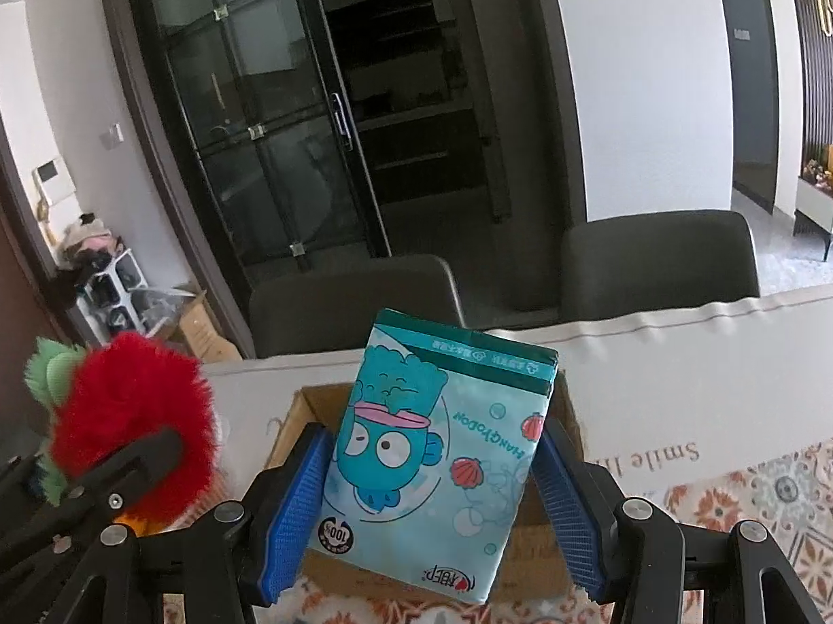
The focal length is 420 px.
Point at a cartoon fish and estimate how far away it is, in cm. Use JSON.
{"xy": [384, 448], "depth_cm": 9.8}
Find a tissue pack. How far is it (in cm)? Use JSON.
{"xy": [445, 414], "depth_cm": 9.9}
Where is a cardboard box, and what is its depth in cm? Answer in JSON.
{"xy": [532, 567], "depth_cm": 24.7}
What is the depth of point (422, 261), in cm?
63.0
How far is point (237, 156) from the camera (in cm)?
140.7
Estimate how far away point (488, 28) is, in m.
1.196
